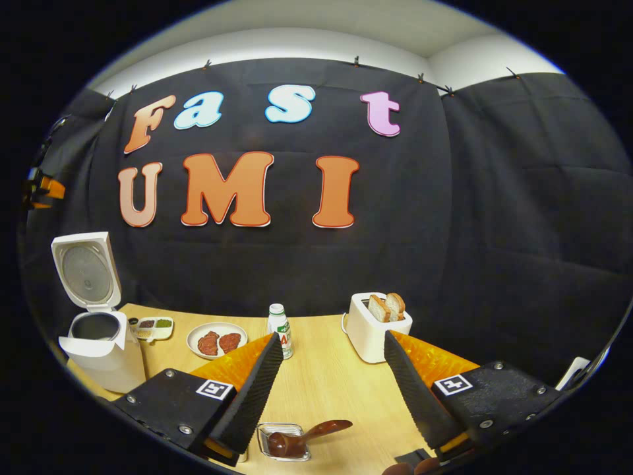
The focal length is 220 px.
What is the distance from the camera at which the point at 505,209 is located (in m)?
0.562

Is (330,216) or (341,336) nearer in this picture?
(341,336)

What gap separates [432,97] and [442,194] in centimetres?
66.4

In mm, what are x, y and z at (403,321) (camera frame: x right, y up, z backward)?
(199, -222, -422)

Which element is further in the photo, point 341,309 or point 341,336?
point 341,309

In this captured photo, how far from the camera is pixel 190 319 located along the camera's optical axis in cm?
64.3

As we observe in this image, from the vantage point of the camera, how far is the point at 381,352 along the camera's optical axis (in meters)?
0.425

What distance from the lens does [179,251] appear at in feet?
2.369

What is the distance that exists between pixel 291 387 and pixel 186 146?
3.205 feet

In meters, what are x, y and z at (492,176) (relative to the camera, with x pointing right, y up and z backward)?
(0.733, 0.299, -0.612)

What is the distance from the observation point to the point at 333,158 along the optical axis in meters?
0.740

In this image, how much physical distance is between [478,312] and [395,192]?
2.204 feet

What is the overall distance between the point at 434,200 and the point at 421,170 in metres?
0.164

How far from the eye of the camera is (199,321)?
2.088ft

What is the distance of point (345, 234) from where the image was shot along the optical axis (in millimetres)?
788

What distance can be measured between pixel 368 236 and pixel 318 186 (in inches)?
11.54

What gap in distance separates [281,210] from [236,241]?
21.2cm

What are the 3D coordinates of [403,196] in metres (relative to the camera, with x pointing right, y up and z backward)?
(0.362, 0.197, -0.808)

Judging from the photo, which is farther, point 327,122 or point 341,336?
point 327,122

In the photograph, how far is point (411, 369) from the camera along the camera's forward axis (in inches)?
3.13

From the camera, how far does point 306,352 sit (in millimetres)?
510
